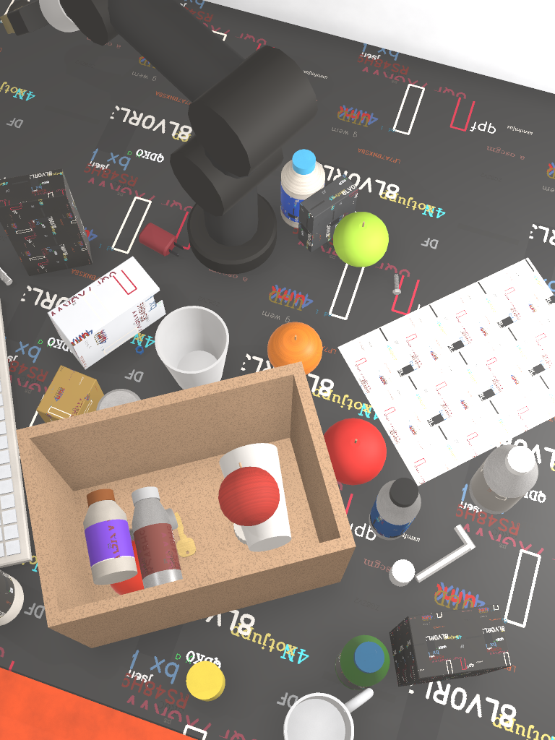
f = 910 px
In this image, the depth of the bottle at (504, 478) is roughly 1.015 meters.
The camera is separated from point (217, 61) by 0.945 meters.
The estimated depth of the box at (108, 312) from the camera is 1.126 meters.
